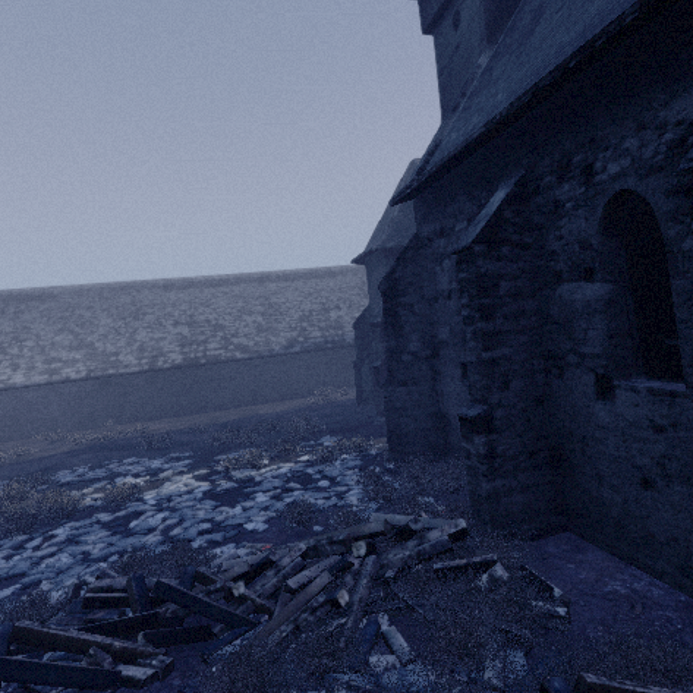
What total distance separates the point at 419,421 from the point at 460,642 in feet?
23.9

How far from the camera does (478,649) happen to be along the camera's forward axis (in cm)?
535

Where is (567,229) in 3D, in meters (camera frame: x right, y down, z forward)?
(3.50, -1.86, 7.16)

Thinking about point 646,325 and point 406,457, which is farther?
point 406,457

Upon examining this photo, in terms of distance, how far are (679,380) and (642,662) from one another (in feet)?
11.0

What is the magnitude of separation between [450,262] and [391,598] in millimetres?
7149

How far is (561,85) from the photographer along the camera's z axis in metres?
6.71

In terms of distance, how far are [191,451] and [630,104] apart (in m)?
16.7

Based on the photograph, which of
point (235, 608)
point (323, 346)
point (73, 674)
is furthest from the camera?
point (323, 346)

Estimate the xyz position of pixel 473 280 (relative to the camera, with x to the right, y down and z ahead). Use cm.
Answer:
(218, -114, 784)

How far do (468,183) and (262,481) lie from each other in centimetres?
927

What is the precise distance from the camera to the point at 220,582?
6.94m

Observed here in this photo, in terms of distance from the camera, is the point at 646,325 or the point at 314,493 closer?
the point at 646,325

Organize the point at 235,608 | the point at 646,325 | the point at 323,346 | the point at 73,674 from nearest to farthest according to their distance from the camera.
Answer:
1. the point at 73,674
2. the point at 646,325
3. the point at 235,608
4. the point at 323,346

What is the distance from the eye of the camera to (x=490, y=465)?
7776 millimetres

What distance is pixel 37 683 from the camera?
573 centimetres

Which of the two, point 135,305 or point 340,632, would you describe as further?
point 135,305

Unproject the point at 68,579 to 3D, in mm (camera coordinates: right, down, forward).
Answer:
(-4833, 4021, 8670)

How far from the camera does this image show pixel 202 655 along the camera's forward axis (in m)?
6.09

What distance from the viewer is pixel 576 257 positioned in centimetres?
707

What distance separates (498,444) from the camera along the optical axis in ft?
25.6

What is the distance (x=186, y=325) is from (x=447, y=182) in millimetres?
24319

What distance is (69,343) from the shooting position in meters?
29.0
